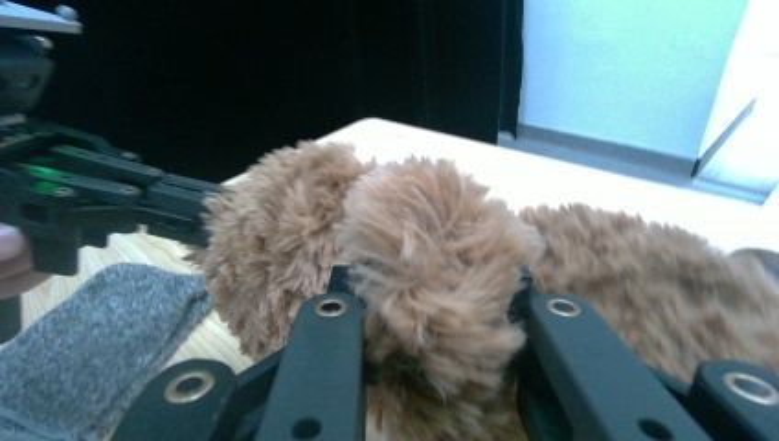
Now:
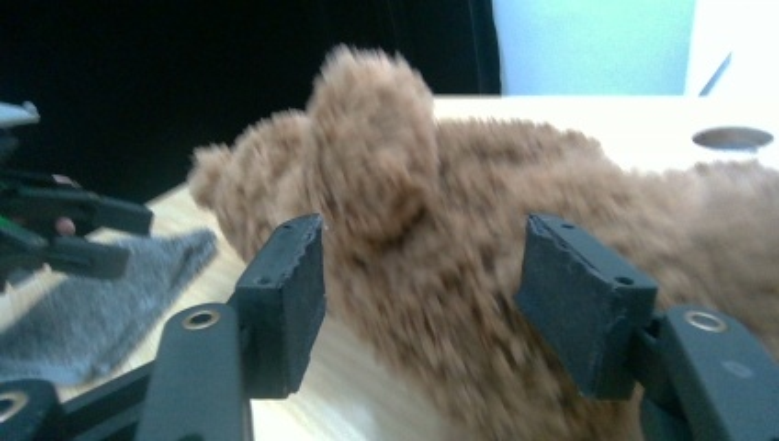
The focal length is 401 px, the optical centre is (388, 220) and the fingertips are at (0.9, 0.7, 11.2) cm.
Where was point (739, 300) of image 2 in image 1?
out of view
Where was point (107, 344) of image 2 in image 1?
[97, 407]
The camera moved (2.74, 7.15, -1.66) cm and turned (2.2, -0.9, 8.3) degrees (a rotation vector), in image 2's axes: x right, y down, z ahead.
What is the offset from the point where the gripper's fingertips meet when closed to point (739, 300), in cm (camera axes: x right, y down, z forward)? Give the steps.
Same point in image 1: out of view, so can't triangulate
Estimated depth ≈ 9.7 cm
Right of the camera = (x − centre x) × depth ÷ focal length = (739 − 388) × 9.7 ÷ 401 = 8.5 cm
Down from the camera = (y − centre y) × depth ÷ focal length = (300 − 220) × 9.7 ÷ 401 = 1.9 cm
From the fingertips = (right, down, depth) − fingertips = (8.5, 1.9, 9.7) − (0.9, 0.7, 11.2) = (7.6, 1.2, -1.5) cm
Between the fingers? no
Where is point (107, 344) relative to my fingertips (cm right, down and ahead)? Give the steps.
Same point in image 1: (97, 407)
Lens distortion: small
With the camera's turn undone = (97, 407) rotated by (-2.2, 0.9, -8.3) degrees = (132, 464)
Shift in y = 464 − 344 = 120 px
Pixels from centre = 464 − 220 = 244 px
Depth = (focal length × move down − pixels from centre × move ahead) ÷ shift = (401 × 7.15 − 244 × (-1.66)) ÷ 120 = (2867.15 − (-405.04)) ÷ 120 = 3272.19 ÷ 120 = 27.3 cm
Right of the camera ≈ -19.4 cm
Down from the camera ≈ 8.6 cm
From the fingertips = (right, down, depth) − fingertips = (-19.4, 8.6, 27.3) − (0.9, 0.7, 11.2) = (-20.3, 7.9, 16.1) cm
Between the fingers? no
